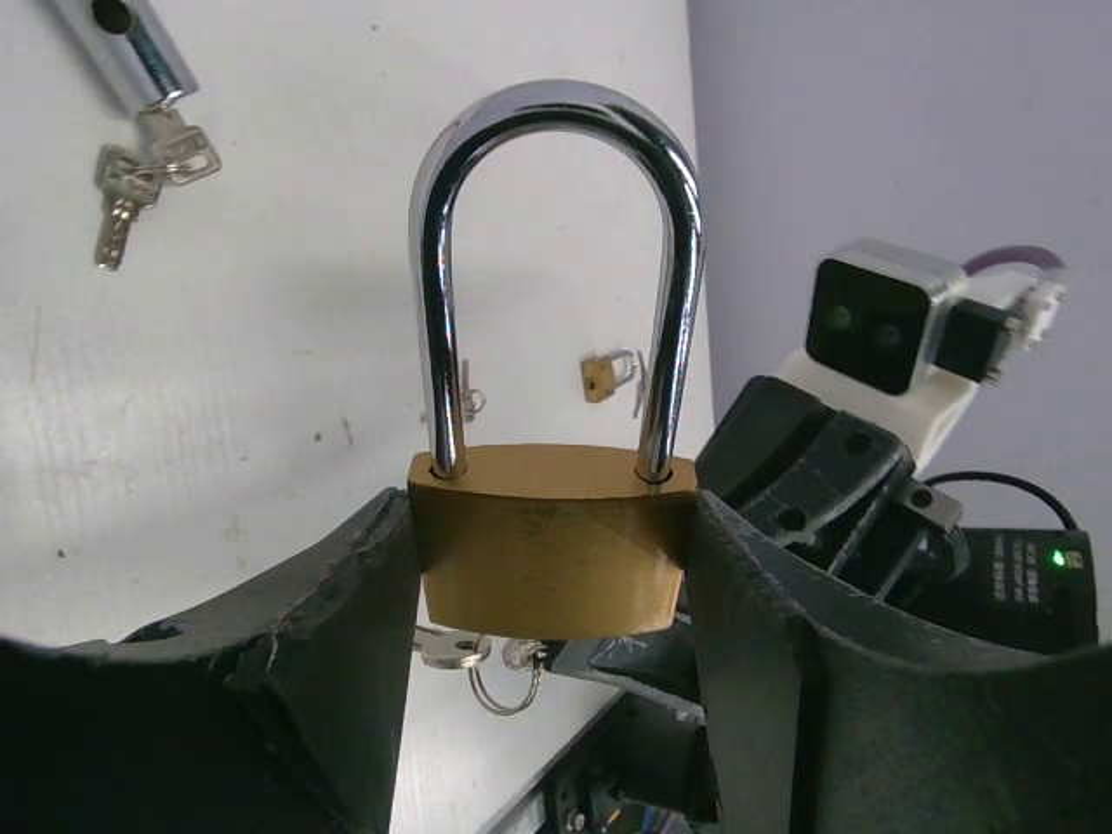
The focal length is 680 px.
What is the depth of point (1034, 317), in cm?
21.8
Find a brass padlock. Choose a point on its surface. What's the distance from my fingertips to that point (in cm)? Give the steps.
Where the fingertips would meet: pixel (557, 506), depth ≈ 14.9 cm
Brass padlock: pixel (546, 542), depth ≈ 12.8 cm
Forward = object depth - fingertip depth = 12.8 - 14.9 = -2.1 cm
Right of the fingertips ≈ -0.2 cm
Down from the fingertips ≈ 0.4 cm
Straight-line distance = sqrt(forward^2 + right^2 + down^2) = sqrt((-2.1)^2 + (-0.2)^2 + 0.4^2) = 2.1 cm
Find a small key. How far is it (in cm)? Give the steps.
Pixel: (183, 148)
Edges: (153, 158), (201, 129)
Apparent size = sqrt((201 - 153)^2 + (158 - 129)^2) = 56 px
Physical size ≈ 1.8 cm
Depth = focal length * physical size / apparent size = 680 * 1.8 / 56 = 21.9 cm
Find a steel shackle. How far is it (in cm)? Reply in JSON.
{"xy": [596, 112], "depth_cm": 10.3}
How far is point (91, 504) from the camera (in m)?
0.21
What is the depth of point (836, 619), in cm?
7.9
